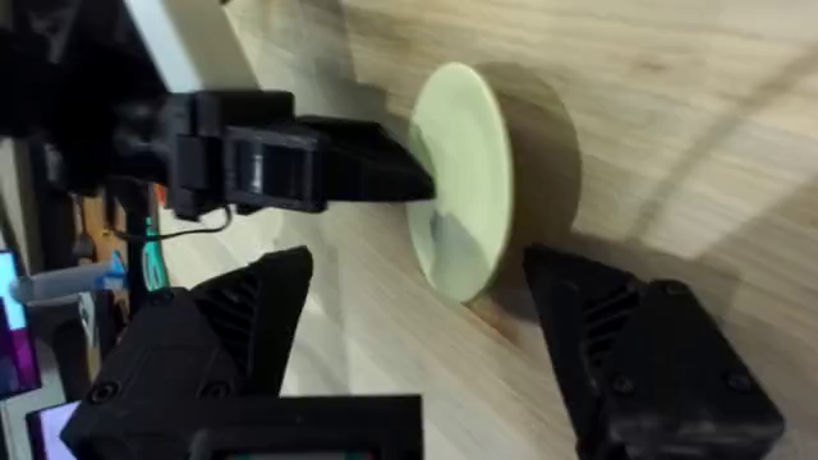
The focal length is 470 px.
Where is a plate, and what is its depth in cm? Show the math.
Pixel: (467, 179)
Endpoints: (455, 300), (466, 65)
Size in the image = sqrt((466 - 455)^2 + (300 - 65)^2) = 235 px
Physical size: about 11.0 cm
Distance from the camera = focal length * physical size / size in the image = 470 * 11.0 / 235 = 22.0 cm
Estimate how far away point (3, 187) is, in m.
1.748
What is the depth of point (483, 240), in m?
0.204
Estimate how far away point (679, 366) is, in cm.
14.4
